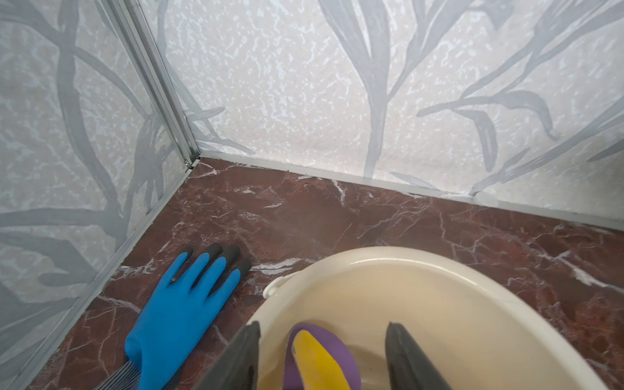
Checking: how far is pixel <263, 313> from pixel <569, 336>?
A: 190 centimeters
B: 40 centimeters
C: 413 centimeters
D: 87 centimeters
-> B: 40 centimeters
Could you check if pixel <154, 265> is closer to the camera than 60 centimeters?
A: No
B: Yes
-> B: Yes
Of pixel <561, 91> and pixel <263, 313>, which is a longer way from the camera?
A: pixel <561, 91>
B: pixel <263, 313>
-> A: pixel <561, 91>
